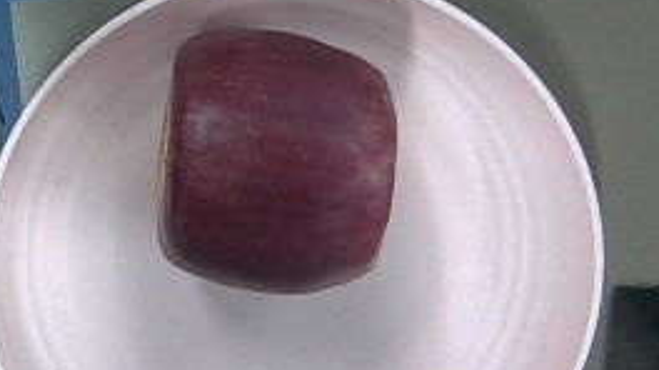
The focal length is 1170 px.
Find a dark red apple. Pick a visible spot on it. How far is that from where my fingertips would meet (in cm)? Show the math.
Where the fingertips would meet: at (251, 322), depth ≈ 15.9 cm
Dark red apple: at (283, 118), depth ≈ 31.4 cm
Ahead = object depth - fingertip depth = 31.4 - 15.9 = 15.5 cm
Right of the fingertips ≈ 2.0 cm
Down from the fingertips ≈ -1.7 cm
Straight-line distance = √(ahead² + right² + down²) = √(15.5² + 2.0² + (-1.7)²) = 15.7 cm
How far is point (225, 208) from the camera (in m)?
0.314
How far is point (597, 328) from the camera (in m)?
0.397
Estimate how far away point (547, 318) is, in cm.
37.9
